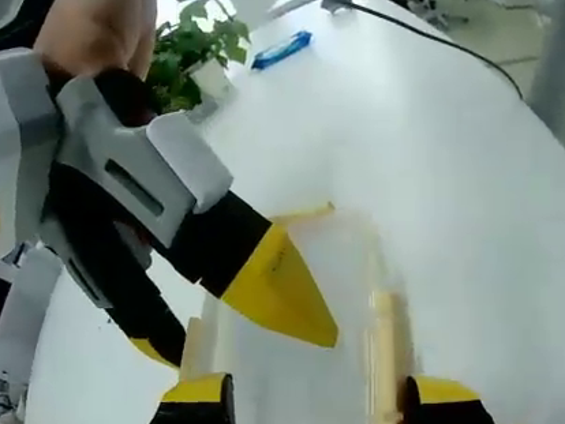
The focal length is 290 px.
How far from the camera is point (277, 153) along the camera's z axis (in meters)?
0.375

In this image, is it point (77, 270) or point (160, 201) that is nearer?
point (160, 201)

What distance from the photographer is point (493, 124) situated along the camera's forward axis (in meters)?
0.220

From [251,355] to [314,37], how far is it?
800 mm

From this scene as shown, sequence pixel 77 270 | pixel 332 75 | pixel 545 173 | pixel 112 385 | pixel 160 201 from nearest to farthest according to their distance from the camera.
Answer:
pixel 160 201 → pixel 77 270 → pixel 545 173 → pixel 112 385 → pixel 332 75

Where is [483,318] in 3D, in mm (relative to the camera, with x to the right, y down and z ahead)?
(121, 63, 136)

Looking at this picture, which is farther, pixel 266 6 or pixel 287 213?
pixel 266 6

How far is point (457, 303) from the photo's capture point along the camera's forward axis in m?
0.152

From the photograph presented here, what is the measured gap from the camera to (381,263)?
0.199 metres

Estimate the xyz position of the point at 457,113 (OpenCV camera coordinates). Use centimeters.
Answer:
(18.1, -11.0, 25.4)

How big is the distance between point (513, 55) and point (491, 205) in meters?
2.347

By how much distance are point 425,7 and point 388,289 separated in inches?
131.20

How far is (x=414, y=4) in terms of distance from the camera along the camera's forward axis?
2221mm

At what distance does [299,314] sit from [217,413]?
0.145 ft

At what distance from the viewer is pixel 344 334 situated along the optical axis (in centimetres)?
18.0

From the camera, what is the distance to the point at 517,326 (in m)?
0.119

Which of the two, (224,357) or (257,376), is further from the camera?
(224,357)

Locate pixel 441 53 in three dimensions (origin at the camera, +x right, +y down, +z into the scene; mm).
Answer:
(233, -254, 350)

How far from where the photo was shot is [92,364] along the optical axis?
33.1 cm

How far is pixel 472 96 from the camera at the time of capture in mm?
259

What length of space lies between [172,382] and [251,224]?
235 mm

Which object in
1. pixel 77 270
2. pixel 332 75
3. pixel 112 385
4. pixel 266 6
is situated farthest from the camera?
pixel 266 6

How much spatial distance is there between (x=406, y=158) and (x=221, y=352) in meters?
0.242
